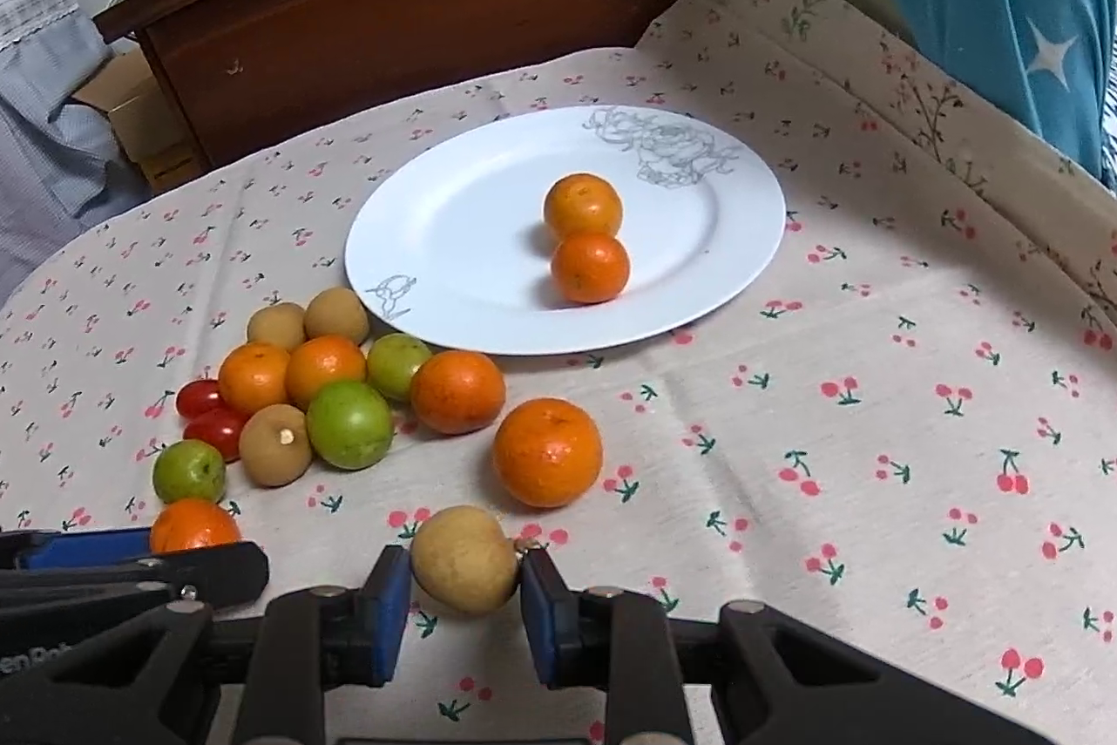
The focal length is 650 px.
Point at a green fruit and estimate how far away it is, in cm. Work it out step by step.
Position in the image: (347, 419)
Edge pixels: (349, 381), (349, 469)
Size in the image = 469 - 381 = 88 px
True size ≈ 3.0 cm
Distance = focal length * true size / size in the image = 650 * 3.0 / 88 = 22.2 cm
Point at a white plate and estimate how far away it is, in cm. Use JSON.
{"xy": [449, 250], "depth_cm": 29.6}
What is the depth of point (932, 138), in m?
0.208
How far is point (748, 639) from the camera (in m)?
0.078
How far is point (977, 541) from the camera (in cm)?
14.4
